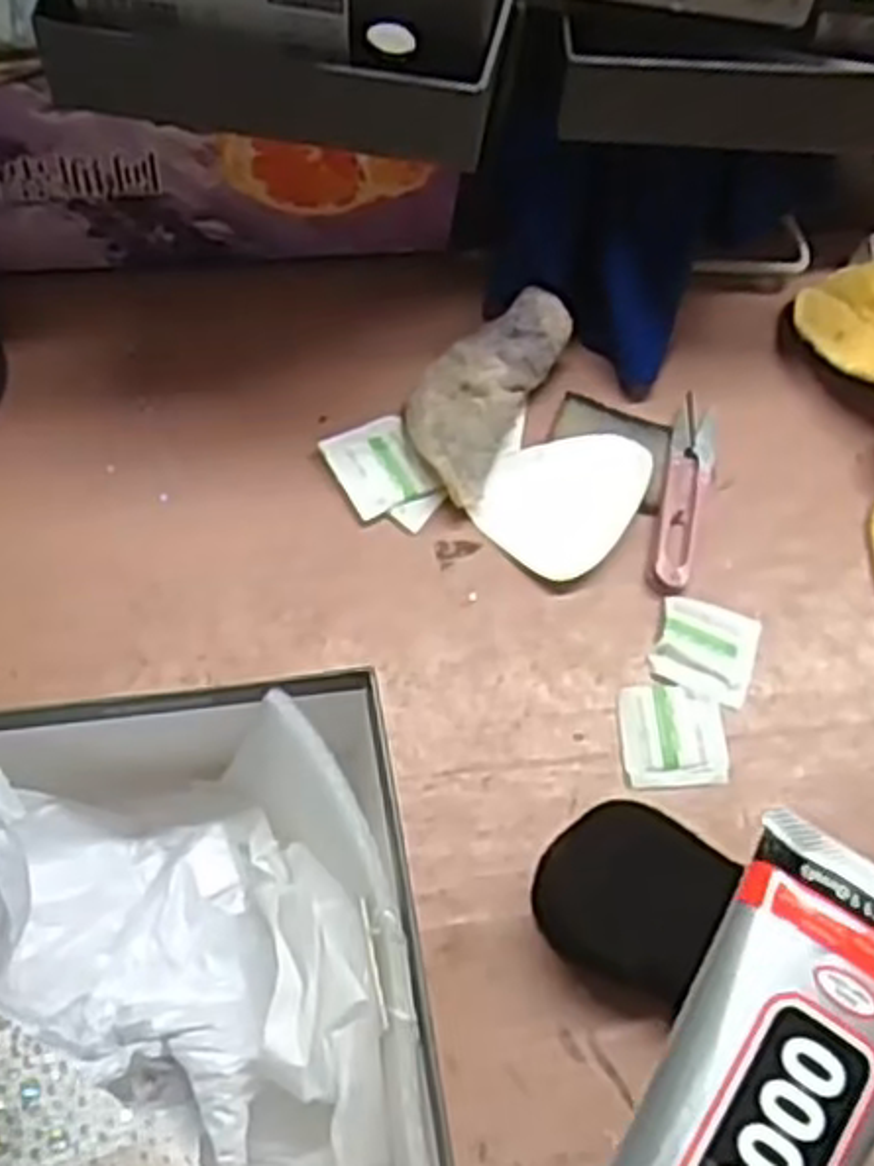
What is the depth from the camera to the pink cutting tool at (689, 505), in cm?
58.0
